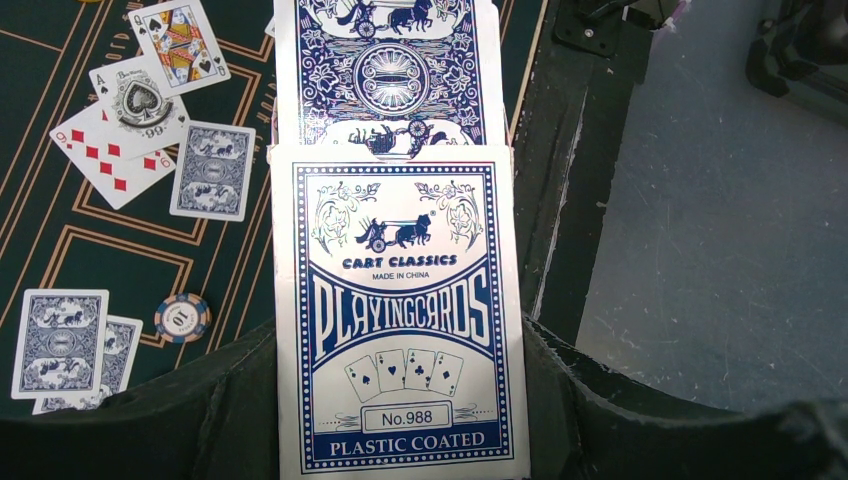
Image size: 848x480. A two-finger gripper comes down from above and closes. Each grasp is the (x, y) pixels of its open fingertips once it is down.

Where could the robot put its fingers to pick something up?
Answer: [[183, 281], [191, 351]]

